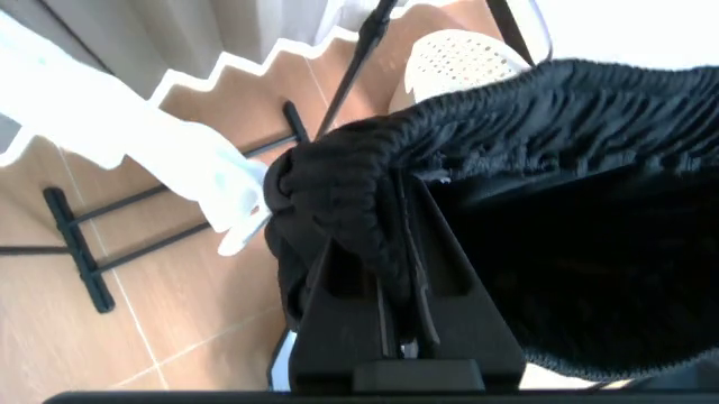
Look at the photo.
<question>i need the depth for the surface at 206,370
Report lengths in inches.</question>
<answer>Approximately 43.6 in.</answer>
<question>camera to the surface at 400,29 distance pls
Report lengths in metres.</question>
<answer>Approximately 1.422 m.</answer>
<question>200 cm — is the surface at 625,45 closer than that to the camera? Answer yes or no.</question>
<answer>yes</answer>
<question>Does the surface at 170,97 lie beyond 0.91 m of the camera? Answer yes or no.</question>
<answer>yes</answer>
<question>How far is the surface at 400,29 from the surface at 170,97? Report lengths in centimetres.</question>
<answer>Roughly 87.2 cm in a straight line.</answer>
